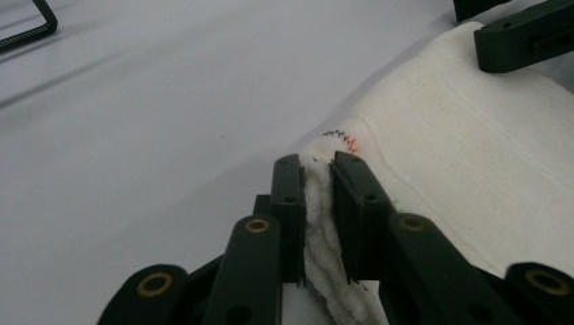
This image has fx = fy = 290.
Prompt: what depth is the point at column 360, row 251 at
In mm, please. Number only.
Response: 71

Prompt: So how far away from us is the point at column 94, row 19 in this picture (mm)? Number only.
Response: 140

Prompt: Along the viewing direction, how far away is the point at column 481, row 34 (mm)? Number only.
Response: 120

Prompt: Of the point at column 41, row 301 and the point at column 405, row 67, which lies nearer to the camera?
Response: point at column 41, row 301

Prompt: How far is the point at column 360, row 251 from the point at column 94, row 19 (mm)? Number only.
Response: 158

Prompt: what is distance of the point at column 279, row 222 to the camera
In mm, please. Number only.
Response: 73

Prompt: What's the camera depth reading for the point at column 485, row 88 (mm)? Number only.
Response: 122

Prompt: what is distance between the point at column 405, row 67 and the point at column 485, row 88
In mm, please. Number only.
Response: 35

